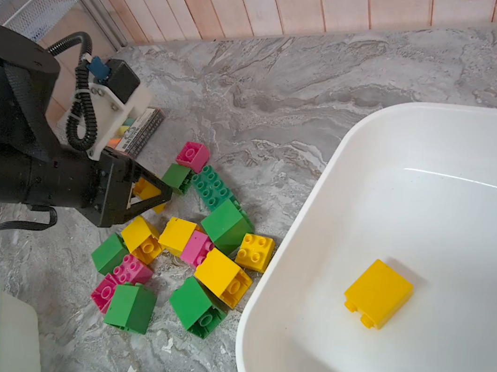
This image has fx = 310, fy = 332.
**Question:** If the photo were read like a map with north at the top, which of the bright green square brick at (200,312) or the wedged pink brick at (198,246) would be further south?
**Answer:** The bright green square brick.

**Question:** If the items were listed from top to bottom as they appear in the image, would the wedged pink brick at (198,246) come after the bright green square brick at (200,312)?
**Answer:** No.

